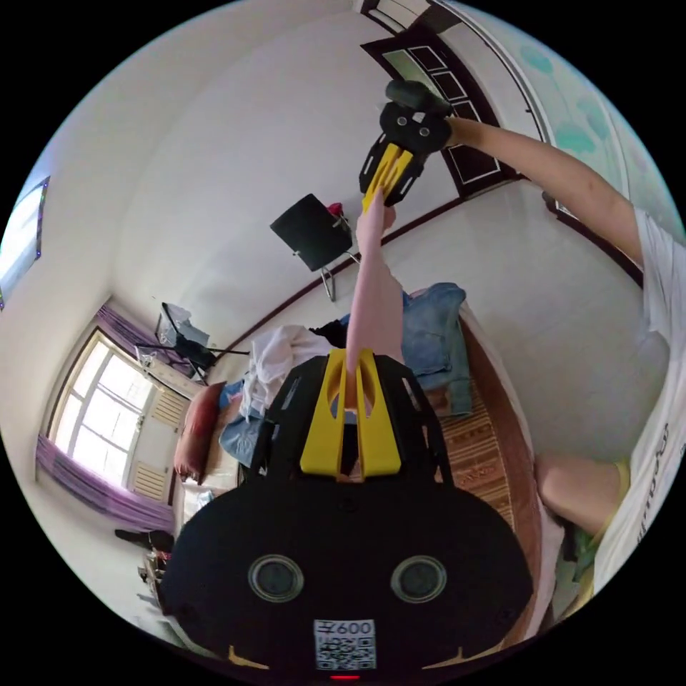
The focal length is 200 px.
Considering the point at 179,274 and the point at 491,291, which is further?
the point at 179,274

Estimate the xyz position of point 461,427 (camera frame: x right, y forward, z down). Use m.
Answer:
(0.330, 0.506, 0.222)

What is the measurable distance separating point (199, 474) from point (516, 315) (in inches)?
107.87

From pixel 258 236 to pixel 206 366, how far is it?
2020 mm

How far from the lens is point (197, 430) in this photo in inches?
49.90

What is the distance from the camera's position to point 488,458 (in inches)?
16.45

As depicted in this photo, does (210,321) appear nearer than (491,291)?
No

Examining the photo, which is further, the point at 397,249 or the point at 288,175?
the point at 397,249

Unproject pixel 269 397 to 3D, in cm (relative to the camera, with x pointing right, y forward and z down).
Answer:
(-26.5, 65.0, 16.0)

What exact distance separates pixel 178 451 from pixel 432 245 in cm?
347.6

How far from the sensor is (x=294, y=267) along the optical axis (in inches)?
113.13

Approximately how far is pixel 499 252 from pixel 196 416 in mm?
3263

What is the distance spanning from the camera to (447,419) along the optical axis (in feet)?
1.771

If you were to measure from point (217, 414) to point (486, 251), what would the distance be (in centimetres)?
304.6

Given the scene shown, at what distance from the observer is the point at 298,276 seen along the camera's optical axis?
3.025 metres

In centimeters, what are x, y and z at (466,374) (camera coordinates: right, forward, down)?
(35.7, 54.0, 6.9)

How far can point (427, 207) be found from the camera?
8.057 feet

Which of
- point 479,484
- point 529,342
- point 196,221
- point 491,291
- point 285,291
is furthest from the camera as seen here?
point 285,291

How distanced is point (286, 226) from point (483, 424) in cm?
197.3

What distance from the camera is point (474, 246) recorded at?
186.7cm

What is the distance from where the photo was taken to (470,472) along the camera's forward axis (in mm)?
427

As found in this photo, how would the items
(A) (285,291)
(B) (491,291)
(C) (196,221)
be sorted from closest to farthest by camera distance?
(B) (491,291), (C) (196,221), (A) (285,291)

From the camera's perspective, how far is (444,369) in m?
0.592
